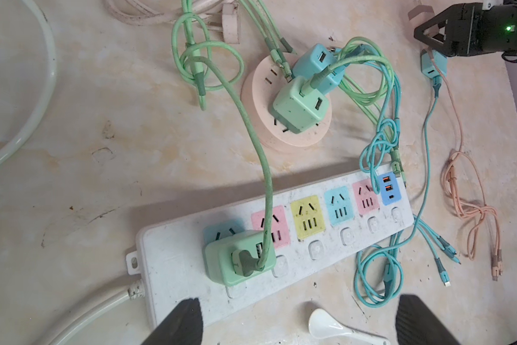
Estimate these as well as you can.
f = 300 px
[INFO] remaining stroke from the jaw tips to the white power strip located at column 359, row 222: 19.2 centimetres.
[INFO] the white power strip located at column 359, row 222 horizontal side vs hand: Right.
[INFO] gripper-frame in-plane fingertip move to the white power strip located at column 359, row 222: Right by 7.1 centimetres; down by 12.7 centimetres.
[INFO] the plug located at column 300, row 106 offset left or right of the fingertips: Right by 0.5 centimetres.
